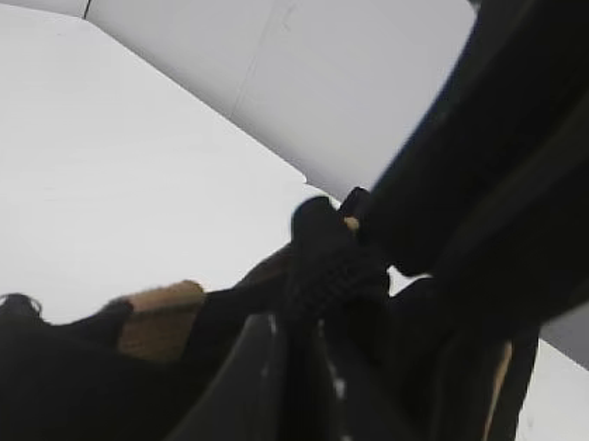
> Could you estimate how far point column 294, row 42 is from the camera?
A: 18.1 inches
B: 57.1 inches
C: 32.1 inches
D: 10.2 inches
C
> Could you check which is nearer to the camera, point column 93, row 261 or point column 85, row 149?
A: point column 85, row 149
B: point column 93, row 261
B
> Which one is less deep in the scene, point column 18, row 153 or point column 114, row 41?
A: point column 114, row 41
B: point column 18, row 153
B
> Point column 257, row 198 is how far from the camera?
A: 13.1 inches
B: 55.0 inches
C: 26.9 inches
C
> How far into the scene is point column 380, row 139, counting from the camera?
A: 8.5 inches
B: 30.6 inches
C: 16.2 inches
B
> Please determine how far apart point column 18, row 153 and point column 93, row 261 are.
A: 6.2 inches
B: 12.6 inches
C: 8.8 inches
A
